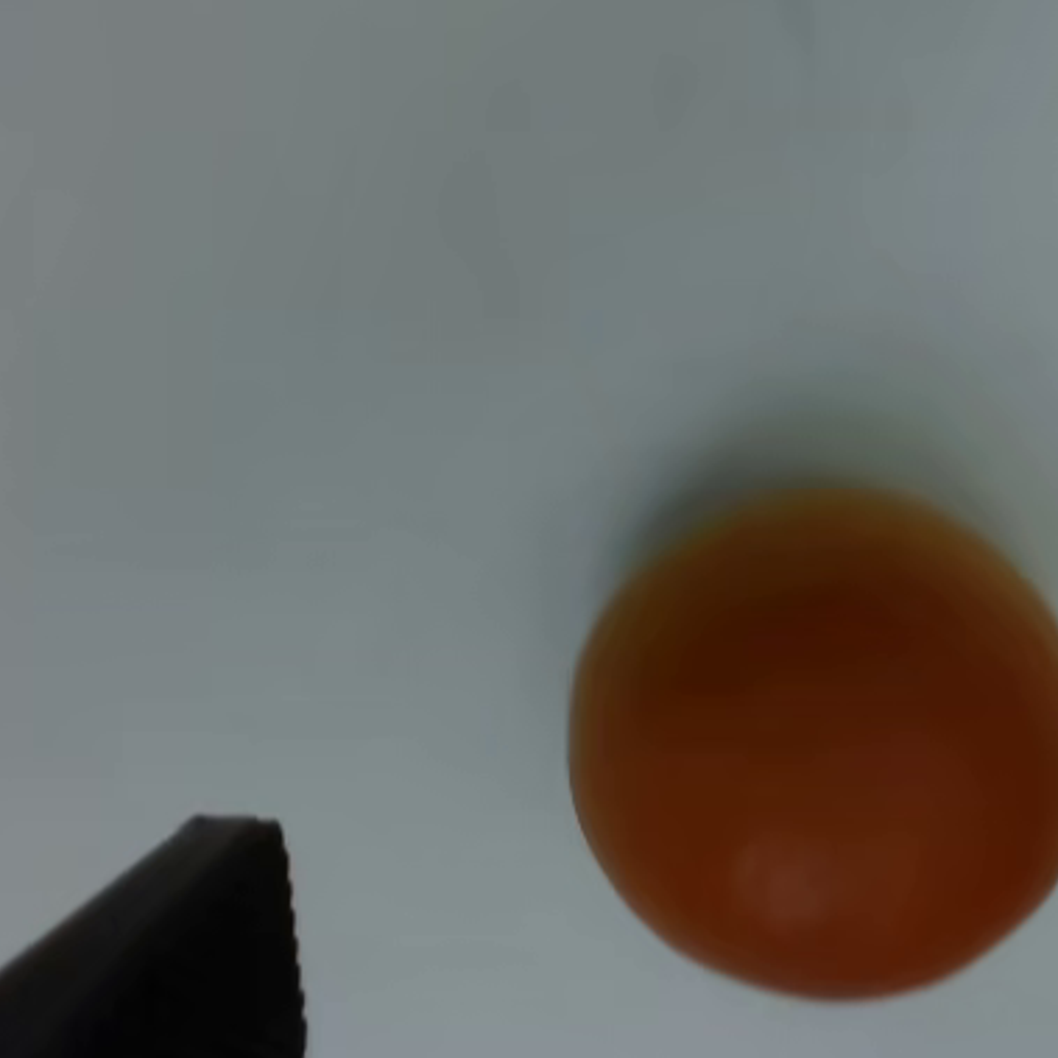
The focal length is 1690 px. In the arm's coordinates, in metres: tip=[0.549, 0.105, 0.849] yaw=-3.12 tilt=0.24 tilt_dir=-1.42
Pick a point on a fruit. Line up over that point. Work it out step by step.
Fruit: pixel (830, 738)
Spot straight below the gripper: (809, 578)
Offset right in the picture ≈ 0.003 m
Offset up in the picture ≈ -0.018 m
Picture right, in the arm's axes = (cos(yaw), sin(yaw)) = (cos(-3.12), sin(-3.12)) = (-1.000, -0.022)
Picture up, in the arm's axes = (-sin(yaw), cos(yaw)) = (0.022, -1.000)
Move = offset right × picture right + offset up × picture up = 0.003 × (-1.000, -0.022) + (-0.018) × (0.022, -1.000) = (-0.003, 0.018) m
Goal = tip + move = (0.549, 0.105) + (-0.003, 0.018) = (0.546, 0.123) m
Distance to move = √((-0.003)² + 0.018²) = 0.018 m
Already lined up (within 0.02 m)? 0.018 < 0.02, so yes
